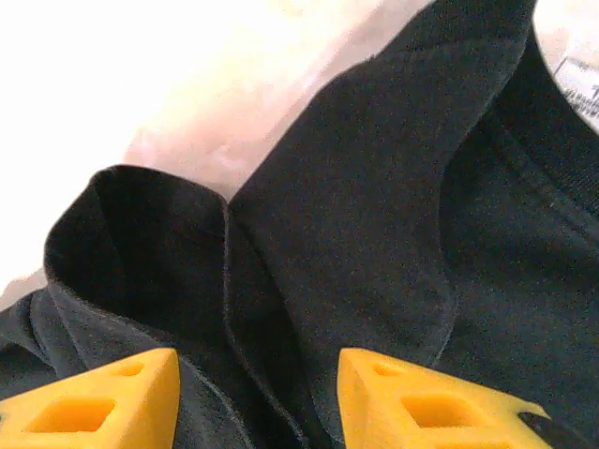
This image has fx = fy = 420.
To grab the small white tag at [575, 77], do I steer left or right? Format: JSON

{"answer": "right"}

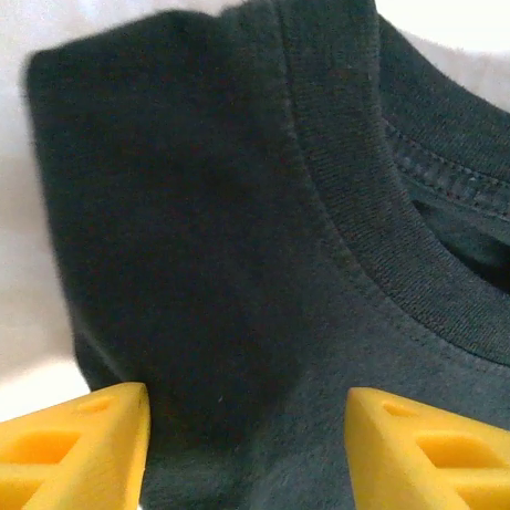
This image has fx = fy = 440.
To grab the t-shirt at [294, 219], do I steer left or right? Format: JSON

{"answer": "right"}

